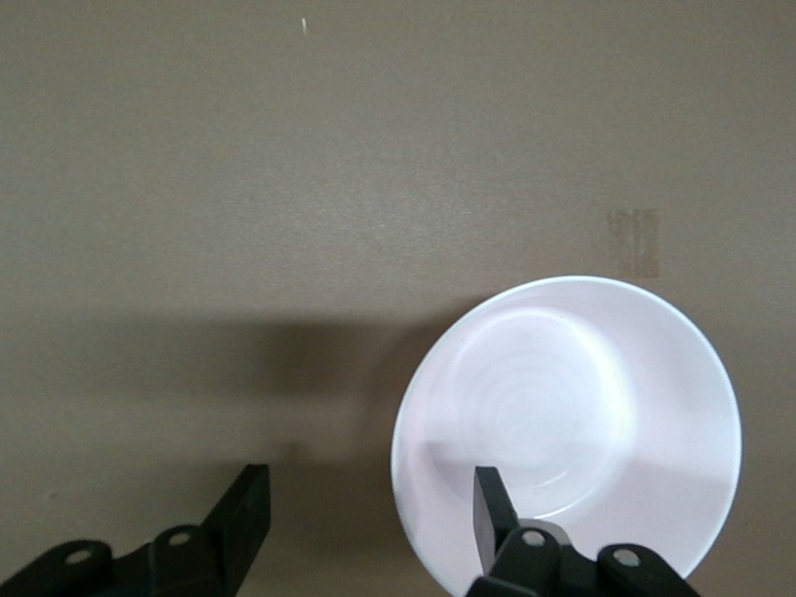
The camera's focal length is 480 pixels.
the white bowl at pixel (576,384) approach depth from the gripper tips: 1.6 in.
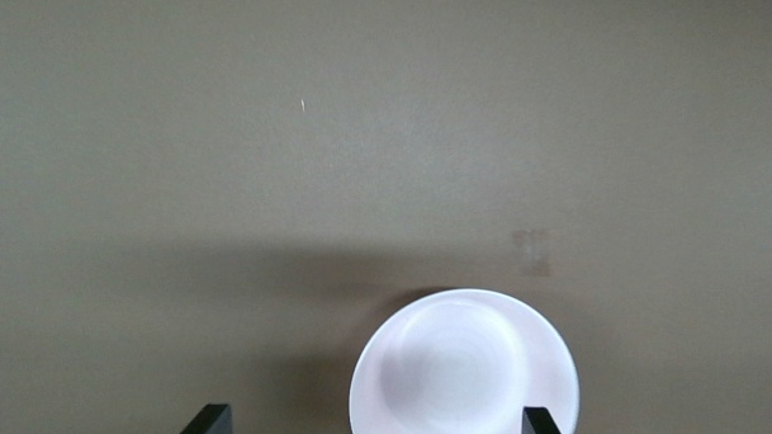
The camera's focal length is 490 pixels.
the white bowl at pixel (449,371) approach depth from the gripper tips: 5.2 in.
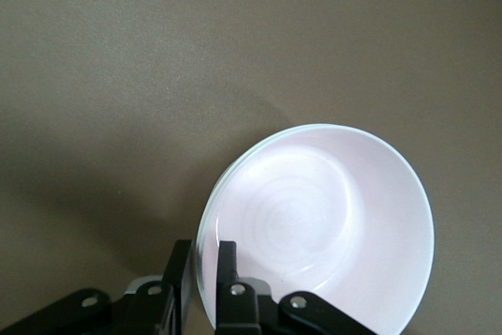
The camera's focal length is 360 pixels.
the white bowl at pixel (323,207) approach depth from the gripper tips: 1.6 in.
